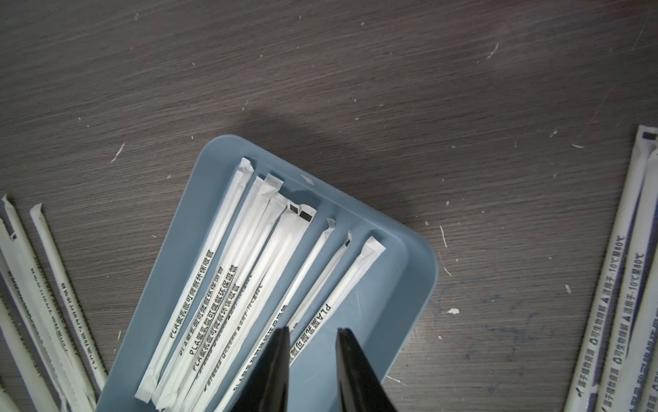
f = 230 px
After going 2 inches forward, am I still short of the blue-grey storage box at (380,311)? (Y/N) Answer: Y
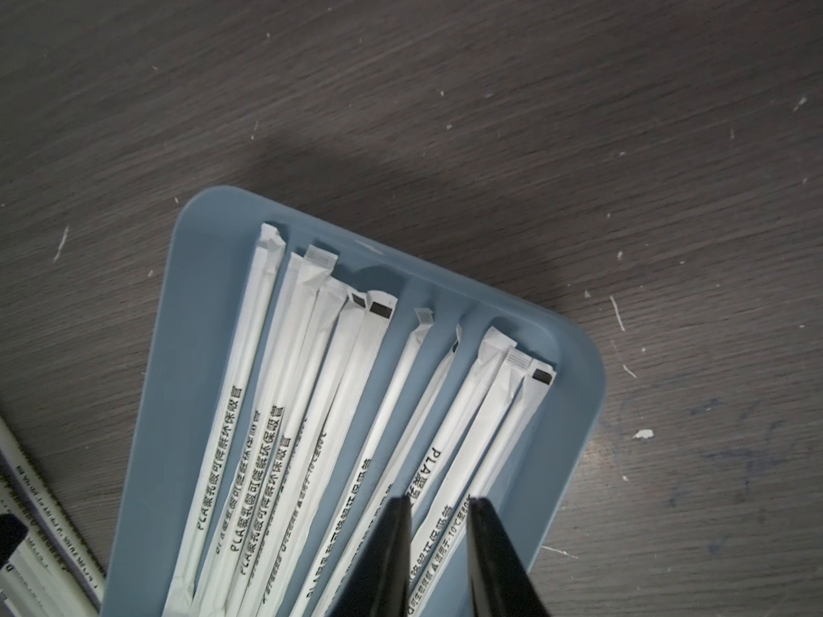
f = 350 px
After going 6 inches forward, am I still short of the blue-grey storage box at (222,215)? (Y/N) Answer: N
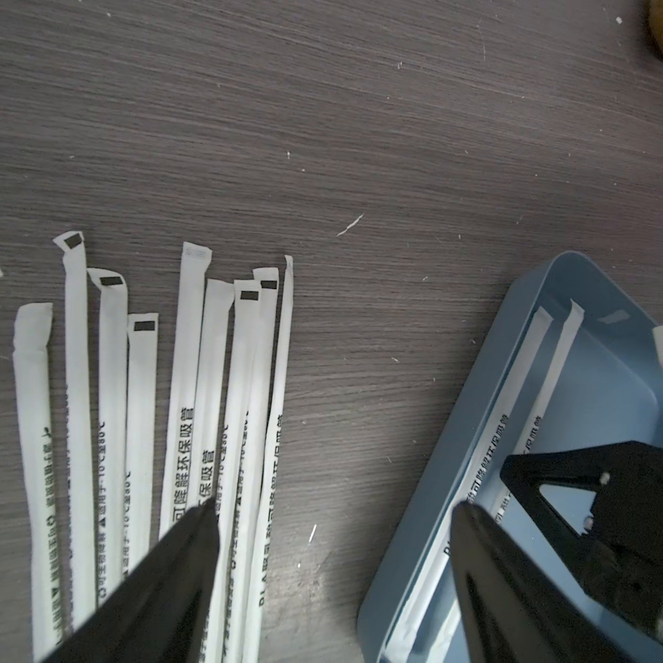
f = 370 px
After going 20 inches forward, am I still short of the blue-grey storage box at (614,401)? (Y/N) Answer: N
